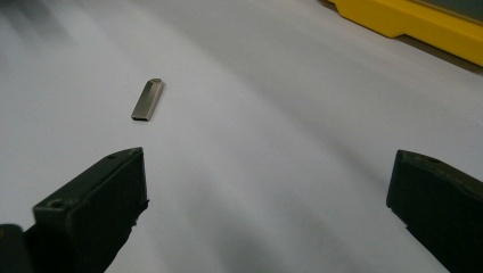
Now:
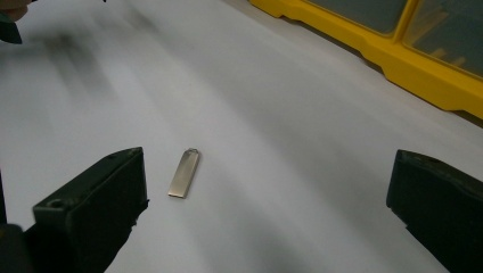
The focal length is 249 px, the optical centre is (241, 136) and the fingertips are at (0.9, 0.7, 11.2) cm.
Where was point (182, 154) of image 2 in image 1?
[146, 84]
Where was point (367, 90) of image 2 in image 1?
[322, 24]
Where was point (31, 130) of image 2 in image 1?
out of view
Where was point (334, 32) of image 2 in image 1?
out of view
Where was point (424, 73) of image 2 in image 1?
[371, 1]
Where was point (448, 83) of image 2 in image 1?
[391, 8]
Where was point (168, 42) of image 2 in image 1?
out of view
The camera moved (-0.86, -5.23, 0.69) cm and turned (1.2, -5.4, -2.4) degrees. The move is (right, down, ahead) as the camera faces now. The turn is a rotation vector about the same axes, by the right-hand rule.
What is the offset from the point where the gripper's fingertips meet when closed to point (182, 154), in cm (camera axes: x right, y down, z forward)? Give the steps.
Match in image 1: (146, 84)
Lens distortion: small
Corrected for the turn = (146, 84) rotated by (-1.2, 5.4, 2.4) degrees = (174, 88)
Disparity in y = 88 - 154 = -66 px
Pixels from centre = 88 - 136 = -48 px
Depth = (focal length × move down - pixels from centre × move ahead) / disparity = (249 × (-5.23) - (-48) × 0.69) / (-66) = (-1302.27 - (-33.12)) / (-66) = -1269.15 / (-66) = 19.2 cm
Right of the camera = (x - centre x) × depth / focal length = (182 - 241) × 19.2 / 249 = -4.5 cm
Down from the camera = (y - centre y) × depth / focal length = (154 - 136) × 19.2 / 249 = 1.4 cm
Offset = (right, down, depth) - fingertips = (-4.5, 1.4, 19.2) - (0.9, 0.7, 11.2) = (-5.4, 0.7, 8.0) cm
Between the fingers? no
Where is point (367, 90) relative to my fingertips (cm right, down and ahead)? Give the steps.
Match in image 1: (322, 24)
Lens distortion: small
Corrected for the turn = (322, 24) rotated by (-1.2, 5.4, 2.4) degrees = (353, 30)
Disparity in y = 30 - 90 = -60 px
Pixels from centre = 30 - 136 = -106 px
Depth = (focal length × move down - pixels from centre × move ahead) / disparity = (249 × (-5.23) - (-106) × 0.69) / (-60) = (-1302.27 - (-73.14)) / (-60) = -1229.13 / (-60) = 20.5 cm
Right of the camera = (x - centre x) × depth / focal length = (367 - 241) × 20.5 / 249 = 10.4 cm
Down from the camera = (y - centre y) × depth / focal length = (90 - 136) × 20.5 / 249 = -3.8 cm
Offset = (right, down, depth) - fingertips = (10.4, -3.8, 20.5) - (0.9, 0.7, 11.2) = (9.5, -4.5, 9.3) cm
Between the fingers? no
